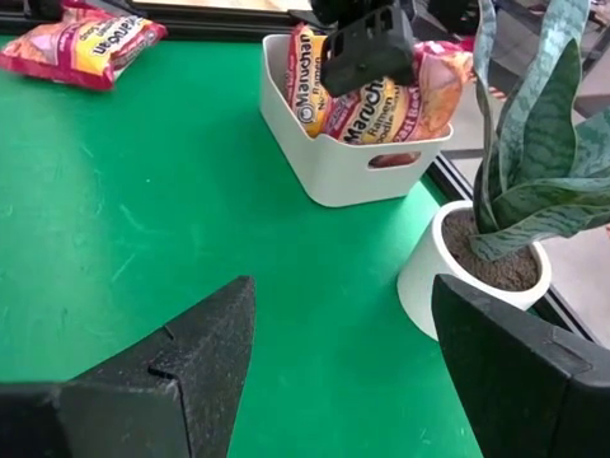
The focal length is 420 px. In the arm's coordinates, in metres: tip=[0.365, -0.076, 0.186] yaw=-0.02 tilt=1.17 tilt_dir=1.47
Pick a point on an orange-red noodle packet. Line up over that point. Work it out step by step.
Orange-red noodle packet: at (79, 51)
Going straight down, the gripper lands: below the picture
Offset right in the picture: about -0.225 m
Offset up in the picture: about 0.342 m
Picture right, in the arm's axes = (cos(yaw), sin(yaw)) = (cos(-0.02), sin(-0.02)) = (1.000, -0.020)
Picture up, in the arm's axes = (-sin(yaw), cos(yaw)) = (0.020, 1.000)
Move = offset right * picture right + offset up * picture up = -0.225 * (1.000, -0.020) + 0.342 * (0.020, 1.000) = (-0.218, 0.347) m
New position = tip + move = (0.365, -0.076) + (-0.218, 0.347) = (0.147, 0.271) m
Distance to move = sqrt((-0.218)^2 + 0.347^2) = 0.410 m
Lined up before the move (within 0.02 m)? 0.410 >= 0.02, so no
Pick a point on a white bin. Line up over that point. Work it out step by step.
White bin: at (338, 178)
Going straight down, the gripper lands: below the picture
Offset right in the picture: about 0.033 m
Offset up in the picture: about 0.230 m
Picture right, in the arm's axes = (cos(yaw), sin(yaw)) = (cos(-0.02), sin(-0.02)) = (1.000, -0.020)
Picture up, in the arm's axes = (-sin(yaw), cos(yaw)) = (0.020, 1.000)
Move = offset right * picture right + offset up * picture up = 0.033 * (1.000, -0.020) + 0.230 * (0.020, 1.000) = (0.038, 0.229) m
New position = tip + move = (0.365, -0.076) + (0.038, 0.229) = (0.403, 0.153) m
Distance to move = sqrt(0.038^2 + 0.229^2) = 0.232 m
Lined up before the move (within 0.02 m)? 0.232 >= 0.02, so no
